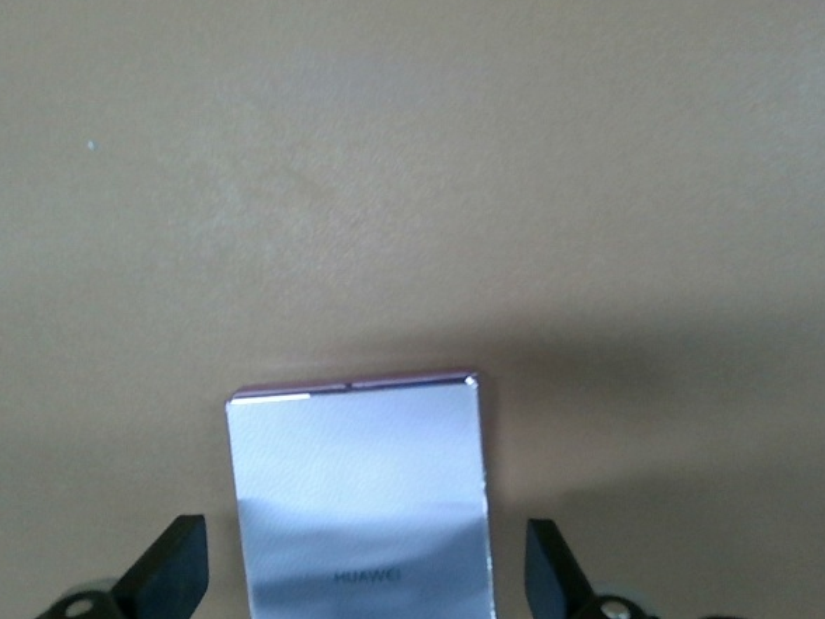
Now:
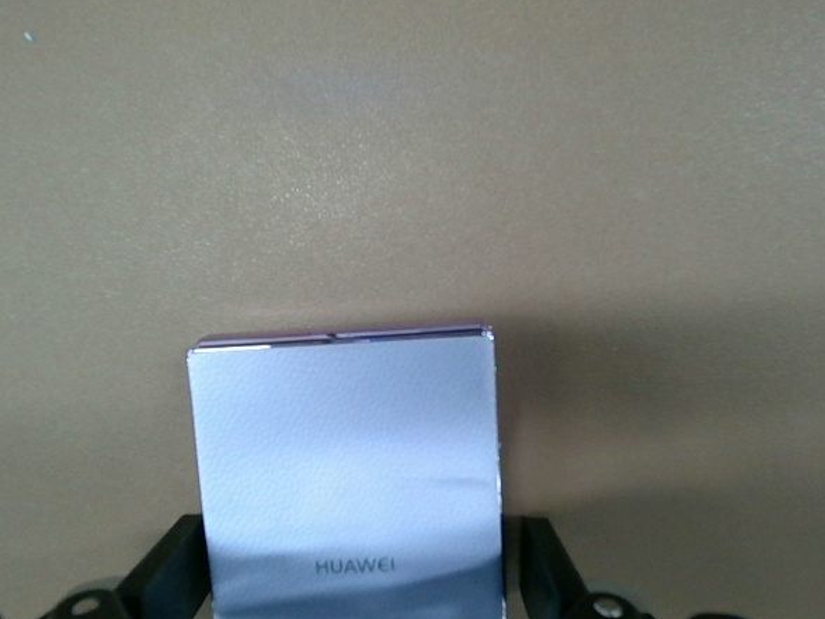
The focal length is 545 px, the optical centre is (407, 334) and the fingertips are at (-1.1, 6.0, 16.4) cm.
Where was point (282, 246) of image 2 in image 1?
[301, 308]
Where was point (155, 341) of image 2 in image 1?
[196, 390]
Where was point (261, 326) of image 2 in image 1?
[285, 375]
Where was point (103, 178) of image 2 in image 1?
[151, 257]
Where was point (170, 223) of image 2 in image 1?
[207, 293]
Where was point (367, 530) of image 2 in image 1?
[376, 547]
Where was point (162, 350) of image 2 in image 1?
[203, 397]
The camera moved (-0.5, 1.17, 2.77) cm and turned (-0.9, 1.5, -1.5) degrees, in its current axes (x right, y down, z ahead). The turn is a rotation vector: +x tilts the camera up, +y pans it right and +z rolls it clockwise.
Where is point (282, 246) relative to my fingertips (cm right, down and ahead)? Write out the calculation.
Same point in image 1: (301, 308)
Lens distortion: small
Without the rotation = (301, 308) rotated by (0.9, -1.5, 1.5) degrees = (287, 296)
Shift in y = 296 - 246 = 50 px
Pixels from centre = 296 - 334 = -38 px
Depth = (focal length * move down - pixels from centre * move ahead) / shift = (545 * 1.17 - (-38) * 2.77) / 50 = (637.65 - (-105.26)) / 50 = 742.91 / 50 = 14.9 cm
Right of the camera = (x - centre x) * depth / focal length = (282 - 407) * 14.9 / 545 = -3.4 cm
Down from the camera = (y - centre y) * depth / focal length = (246 - 334) * 14.9 / 545 = -2.4 cm
Offset = (right, down, depth) - fingertips = (-3.4, -2.4, 14.9) - (-1.1, 6.0, 16.4) = (-2.3, -8.4, -1.5) cm
Would the fingertips close on that exact spot? no
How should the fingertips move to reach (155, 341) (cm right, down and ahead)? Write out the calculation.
Same point in image 1: (196, 390)
Lens distortion: small
Without the rotation = (196, 390) rotated by (0.9, -1.5, 1.5) degrees = (178, 376)
Shift in y = 376 - 341 = 35 px
Pixels from centre = 376 - 334 = 42 px
Depth = (focal length * move down - pixels from centre * move ahead) / shift = (545 * 1.17 - 42 * 2.77) / 35 = (637.65 - 116.34) / 35 = 521.31 / 35 = 14.9 cm
Right of the camera = (x - centre x) * depth / focal length = (155 - 407) * 14.9 / 545 = -6.9 cm
Down from the camera = (y - centre y) * depth / focal length = (341 - 334) * 14.9 / 545 = 0.2 cm
Offset = (right, down, depth) - fingertips = (-6.9, 0.2, 14.9) - (-1.1, 6.0, 16.4) = (-5.8, -5.8, -1.5) cm
Would the fingertips close on that exact spot? no
